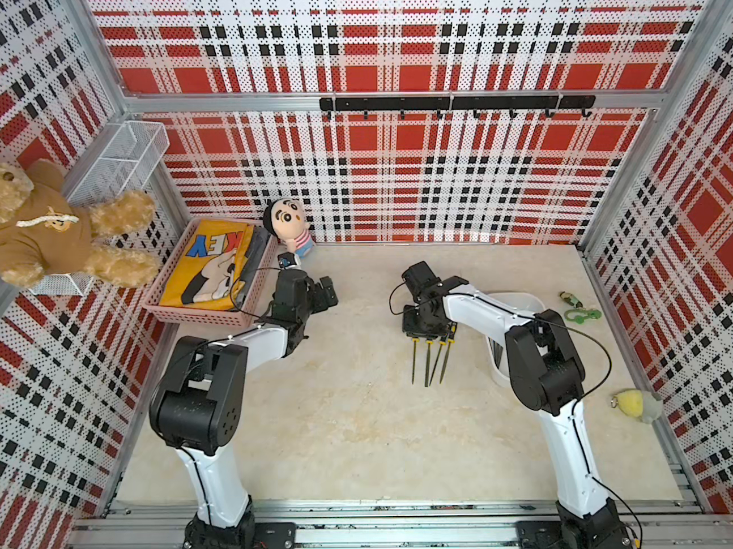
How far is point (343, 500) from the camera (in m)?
0.810
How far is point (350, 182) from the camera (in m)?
1.127
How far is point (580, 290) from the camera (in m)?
1.136
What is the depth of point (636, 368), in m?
1.028
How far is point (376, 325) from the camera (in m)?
1.064
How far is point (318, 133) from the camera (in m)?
1.002
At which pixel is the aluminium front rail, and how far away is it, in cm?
(412, 532), 77.5 cm
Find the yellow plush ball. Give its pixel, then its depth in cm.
(630, 400), 87.7 cm
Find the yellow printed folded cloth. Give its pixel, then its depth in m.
(209, 271), 1.087 m
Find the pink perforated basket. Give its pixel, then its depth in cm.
(211, 316), 102.1 cm
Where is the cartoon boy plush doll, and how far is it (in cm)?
(285, 217), 110.6 cm
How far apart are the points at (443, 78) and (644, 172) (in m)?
0.564
